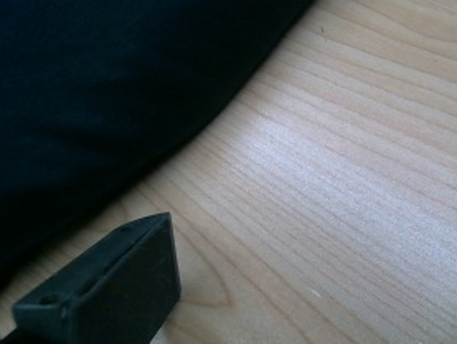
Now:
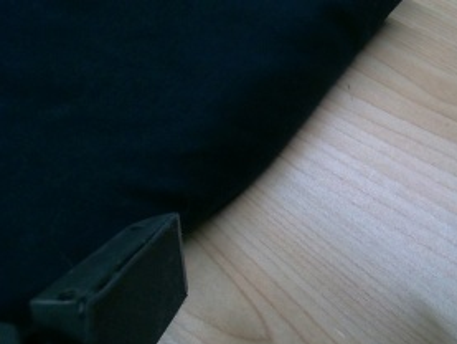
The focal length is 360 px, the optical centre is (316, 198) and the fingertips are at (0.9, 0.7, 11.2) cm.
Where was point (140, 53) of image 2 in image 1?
out of view
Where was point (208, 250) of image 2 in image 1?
[156, 203]
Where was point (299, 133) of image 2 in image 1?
[261, 76]
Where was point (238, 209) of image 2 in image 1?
[191, 158]
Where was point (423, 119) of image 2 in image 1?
[407, 57]
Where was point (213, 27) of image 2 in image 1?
out of view
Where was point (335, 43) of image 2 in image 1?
out of view
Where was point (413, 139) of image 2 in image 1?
[397, 78]
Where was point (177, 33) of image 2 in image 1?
out of view
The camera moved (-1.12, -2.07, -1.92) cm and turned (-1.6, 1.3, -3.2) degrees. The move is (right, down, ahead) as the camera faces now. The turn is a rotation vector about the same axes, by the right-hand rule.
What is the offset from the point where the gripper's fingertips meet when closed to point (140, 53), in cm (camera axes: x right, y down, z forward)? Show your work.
Match in image 1: out of view, so can't triangulate
Estimated depth ≈ 12.0 cm
Right of the camera = (x - centre x) × depth / focal length = (140 - 316) × 12.0 / 360 = -5.9 cm
Down from the camera = (y - centre y) × depth / focal length = (53 - 198) × 12.0 / 360 = -4.8 cm
Offset = (right, down, depth) - fingertips = (-5.9, -4.8, 12.0) - (0.9, 0.7, 11.2) = (-6.8, -5.5, 0.8) cm
Would the fingertips close on that exact spot? no
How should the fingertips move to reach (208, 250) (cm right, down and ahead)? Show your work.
Match in image 1: (156, 203)
Lens distortion: small
With the camera's turn undone = (156, 203) rotated by (1.6, -1.3, 3.2) degrees = (146, 184)
Parallax in y = 184 - 250 = -66 px
Pixels from centre = 184 - 198 = -14 px
Depth = (focal length × move down - pixels from centre × move ahead) / parallax = (360 × (-2.07) - (-14) × (-1.92)) / (-66) = (-745.2 - 26.88) / (-66) = -772.08 / (-66) = 11.7 cm
Right of the camera = (x - centre x) × depth / focal length = (208 - 316) × 11.7 / 360 = -3.5 cm
Down from the camera = (y - centre y) × depth / focal length = (250 - 198) × 11.7 / 360 = 1.7 cm
Offset = (right, down, depth) - fingertips = (-3.5, 1.7, 11.7) - (0.9, 0.7, 11.2) = (-4.4, 1.0, 0.5) cm
Would the fingertips close on that exact spot? maybe
